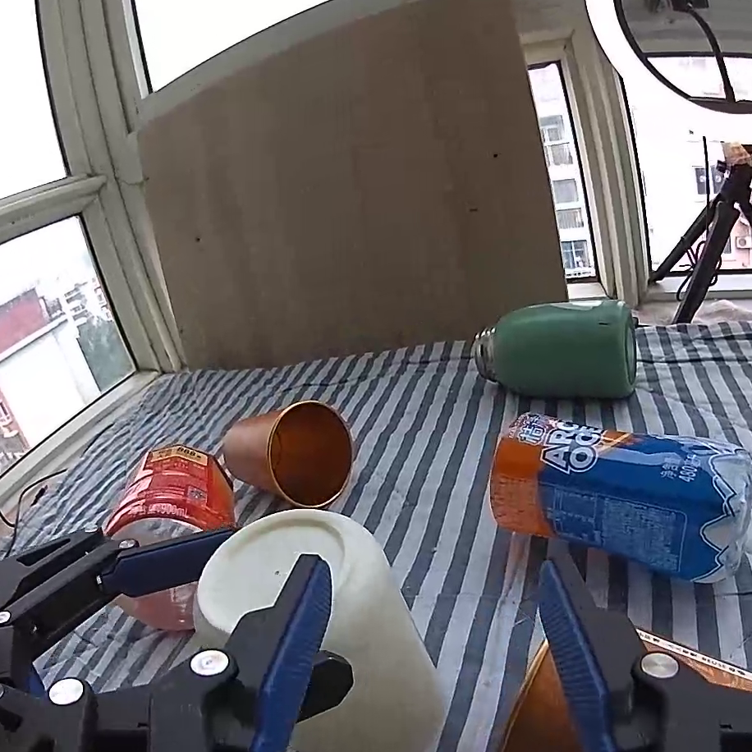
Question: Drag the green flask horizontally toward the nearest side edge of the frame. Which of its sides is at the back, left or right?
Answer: left

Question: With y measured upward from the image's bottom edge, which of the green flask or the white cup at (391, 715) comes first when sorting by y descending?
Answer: the green flask

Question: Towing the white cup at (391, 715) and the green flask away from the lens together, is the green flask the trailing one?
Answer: no

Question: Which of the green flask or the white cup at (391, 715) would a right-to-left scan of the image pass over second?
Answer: the white cup

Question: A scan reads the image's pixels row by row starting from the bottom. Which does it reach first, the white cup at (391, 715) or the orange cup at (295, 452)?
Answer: the white cup

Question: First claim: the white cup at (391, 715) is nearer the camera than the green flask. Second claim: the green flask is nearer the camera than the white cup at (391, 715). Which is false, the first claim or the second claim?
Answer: the second claim

